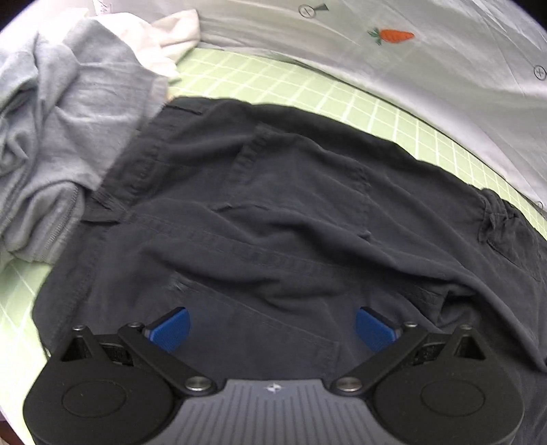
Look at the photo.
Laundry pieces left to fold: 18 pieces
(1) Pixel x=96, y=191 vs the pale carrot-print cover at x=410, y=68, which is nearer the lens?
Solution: Looks like pixel x=96, y=191.
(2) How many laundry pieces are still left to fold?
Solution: There are 18 pieces left to fold.
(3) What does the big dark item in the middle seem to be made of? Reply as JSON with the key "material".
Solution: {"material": "fabric"}
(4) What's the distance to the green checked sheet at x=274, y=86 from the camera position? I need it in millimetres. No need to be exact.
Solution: Close to 321 mm.
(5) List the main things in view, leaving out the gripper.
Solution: dark cloth, grey cloth, white carrot-print cloth, green checked sheet
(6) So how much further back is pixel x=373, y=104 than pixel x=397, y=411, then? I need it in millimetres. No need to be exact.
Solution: That's about 288 mm.
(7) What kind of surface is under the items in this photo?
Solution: a pale green checked sheet
